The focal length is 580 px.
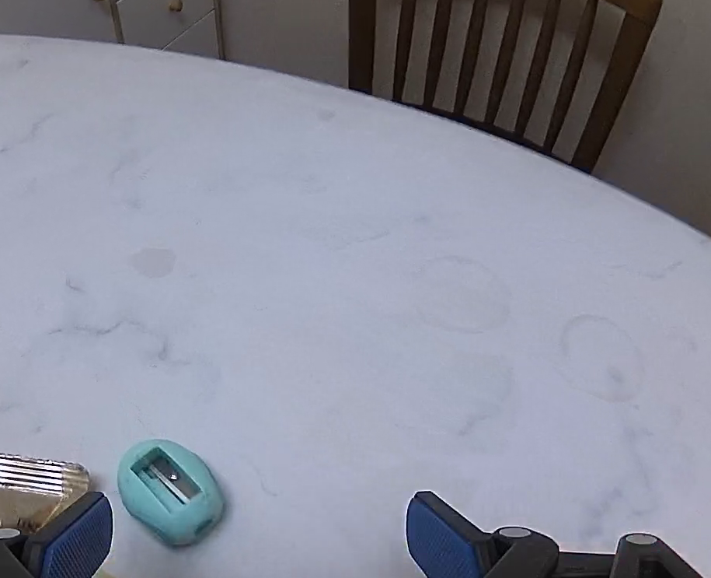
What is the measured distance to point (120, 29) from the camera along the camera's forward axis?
2.555ft

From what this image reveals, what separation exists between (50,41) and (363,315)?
0.373m

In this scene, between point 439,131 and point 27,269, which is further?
point 439,131

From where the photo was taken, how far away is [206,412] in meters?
0.215

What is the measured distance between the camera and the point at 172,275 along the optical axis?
25.6 cm

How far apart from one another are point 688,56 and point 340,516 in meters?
0.961

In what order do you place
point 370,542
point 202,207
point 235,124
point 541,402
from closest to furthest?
point 370,542 → point 541,402 → point 202,207 → point 235,124

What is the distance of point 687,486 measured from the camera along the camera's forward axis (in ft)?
0.699

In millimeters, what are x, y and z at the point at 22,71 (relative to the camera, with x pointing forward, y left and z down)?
(377, 248, -179)

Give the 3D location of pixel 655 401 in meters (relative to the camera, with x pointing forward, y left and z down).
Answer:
(0.238, -0.139, 0.046)

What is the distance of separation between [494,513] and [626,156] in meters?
0.970

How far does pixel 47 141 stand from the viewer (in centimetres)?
31.9

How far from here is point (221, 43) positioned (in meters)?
1.098

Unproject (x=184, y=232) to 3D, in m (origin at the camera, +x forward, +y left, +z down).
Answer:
(0.274, 0.082, -0.029)

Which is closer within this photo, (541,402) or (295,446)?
(295,446)

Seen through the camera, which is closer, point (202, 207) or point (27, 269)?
point (27, 269)

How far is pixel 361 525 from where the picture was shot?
0.193 metres

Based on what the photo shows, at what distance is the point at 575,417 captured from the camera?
23.0 cm

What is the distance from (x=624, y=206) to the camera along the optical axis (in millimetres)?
322

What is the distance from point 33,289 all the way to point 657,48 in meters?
0.968

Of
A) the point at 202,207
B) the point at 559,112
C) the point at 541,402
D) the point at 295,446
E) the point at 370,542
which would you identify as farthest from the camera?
the point at 559,112

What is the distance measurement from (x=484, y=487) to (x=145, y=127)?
0.274 meters
